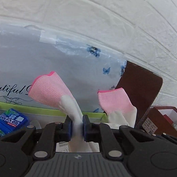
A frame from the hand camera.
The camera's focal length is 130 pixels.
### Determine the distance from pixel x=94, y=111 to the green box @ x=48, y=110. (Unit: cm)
12.2 centimetres.

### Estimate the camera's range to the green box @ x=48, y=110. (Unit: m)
0.267 metres.

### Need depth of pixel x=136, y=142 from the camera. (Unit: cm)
7.2 centimetres.

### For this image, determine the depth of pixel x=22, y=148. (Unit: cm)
6.1 centimetres.

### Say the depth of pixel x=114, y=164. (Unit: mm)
54 millimetres.

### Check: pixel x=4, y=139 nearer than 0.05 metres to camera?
No.

